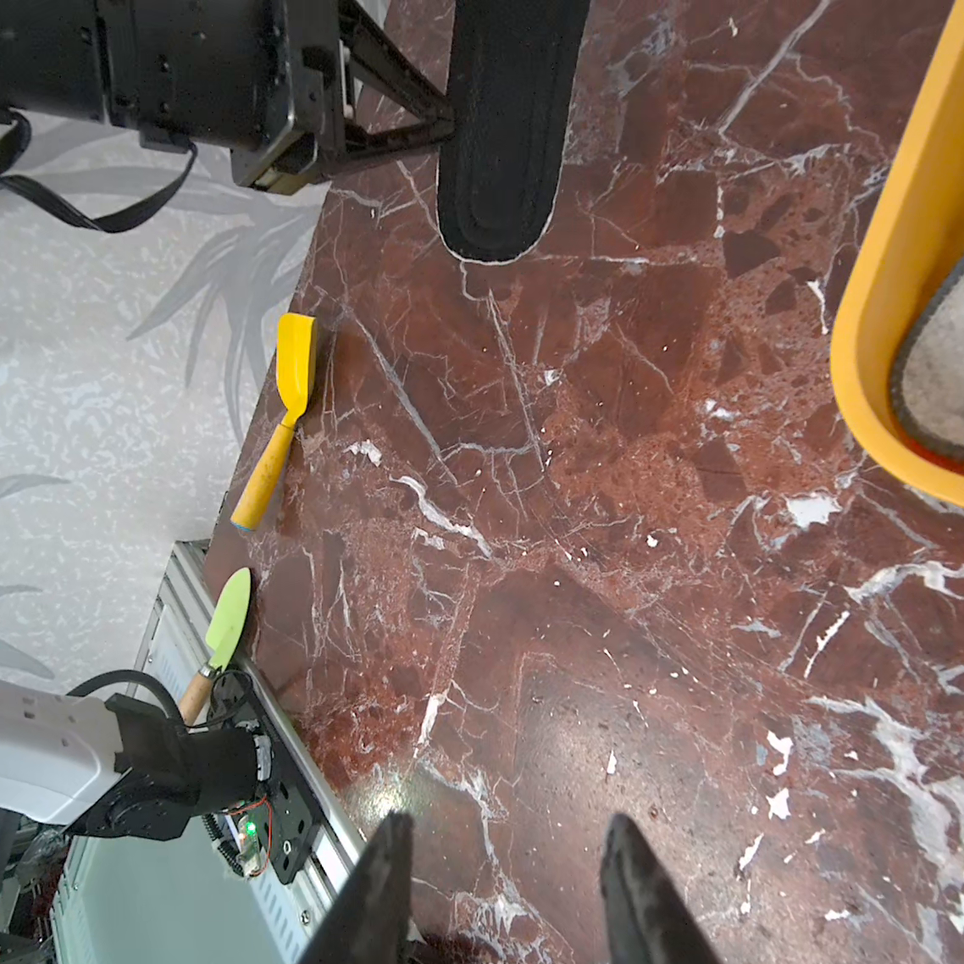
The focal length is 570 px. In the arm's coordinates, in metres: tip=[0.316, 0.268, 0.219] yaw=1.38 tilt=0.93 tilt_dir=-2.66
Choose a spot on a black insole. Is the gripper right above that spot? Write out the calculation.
Black insole: at (516, 44)
Spot straight below the gripper: (810, 721)
Error right in the picture ~ -0.082 m
Error up in the picture ~ 0.310 m
Picture right, in the arm's axes = (cos(yaw), sin(yaw)) = (cos(1.38), sin(1.38)) = (0.190, 0.982)
Picture up, in the arm's axes = (-sin(yaw), cos(yaw)) = (-0.982, 0.190)
Move = error right * picture right + error up * picture up = -0.082 * (0.190, 0.982) + 0.310 * (-0.982, 0.190) = (-0.320, -0.022) m
New position = tip + move = (0.316, 0.268) + (-0.320, -0.022) = (-0.004, 0.246) m
Distance to move = sqrt((-0.320)**2 + (-0.022)**2) = 0.321 m
Lined up (within 0.02 m)? 0.321 >= 0.02, so no
